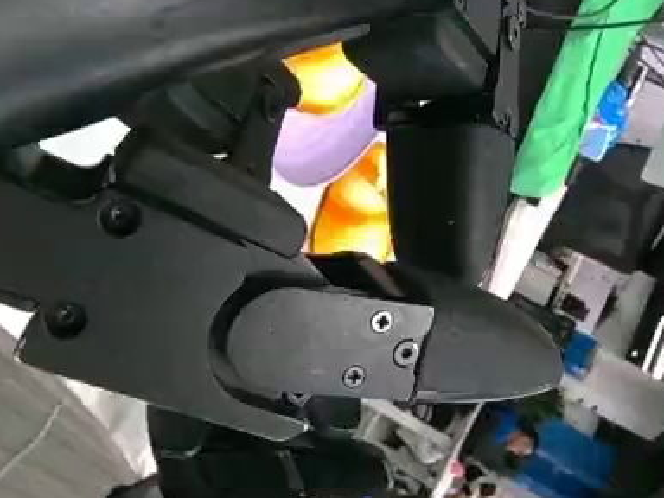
Tell which is farther away: pixel 616,241 or pixel 566,130.
Answer:
My answer is pixel 616,241.
Please tell me the depth of pixel 599,222 as seen from the camera.
Answer:
Maybe 6.6 ft.
Let me know the depth of pixel 95,488.
Answer:
Around 6.6 ft.
Tell me: pixel 322,236 or pixel 580,443, which is nearer the camera?
Answer:
Pixel 322,236 is nearer.
Quick check: how far is pixel 616,319 from pixel 95,488?
Answer:
That's roughly 13.1 ft.
